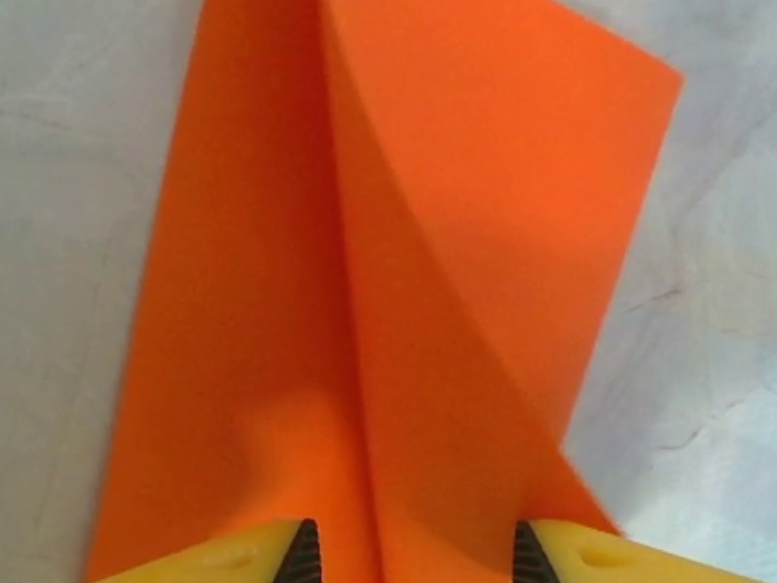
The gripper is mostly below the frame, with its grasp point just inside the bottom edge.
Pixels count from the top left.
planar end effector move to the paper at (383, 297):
Left by 0.4 cm and up by 2.4 cm
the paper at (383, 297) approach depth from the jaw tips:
2.5 cm
